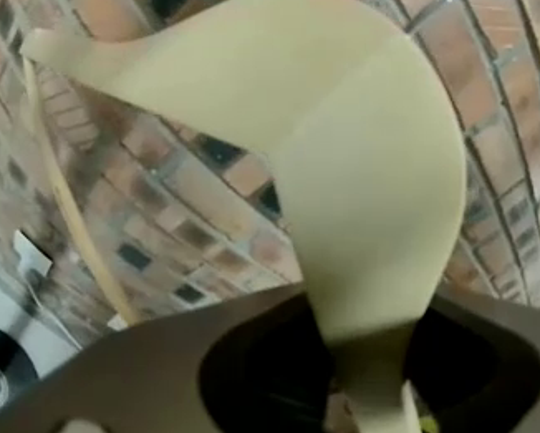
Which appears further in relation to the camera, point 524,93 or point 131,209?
point 131,209

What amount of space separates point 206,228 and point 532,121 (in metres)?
0.422

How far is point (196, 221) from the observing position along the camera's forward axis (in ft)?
1.051

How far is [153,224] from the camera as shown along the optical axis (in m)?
0.336

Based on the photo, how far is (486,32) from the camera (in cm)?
12.8

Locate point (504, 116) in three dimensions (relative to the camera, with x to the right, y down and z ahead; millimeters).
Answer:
(248, -101, 173)

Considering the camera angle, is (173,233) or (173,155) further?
(173,233)

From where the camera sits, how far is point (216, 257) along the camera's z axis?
0.358m

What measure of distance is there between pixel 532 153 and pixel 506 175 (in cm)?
4.9

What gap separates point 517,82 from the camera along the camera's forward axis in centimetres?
14.6

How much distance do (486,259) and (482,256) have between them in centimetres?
1.6

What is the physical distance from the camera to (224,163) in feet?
0.863

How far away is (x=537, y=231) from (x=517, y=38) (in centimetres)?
33.7

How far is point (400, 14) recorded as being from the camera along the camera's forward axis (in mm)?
143

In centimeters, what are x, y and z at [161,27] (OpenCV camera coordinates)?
(-10.9, -15.5, 18.8)

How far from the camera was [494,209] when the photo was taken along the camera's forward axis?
25.1 centimetres
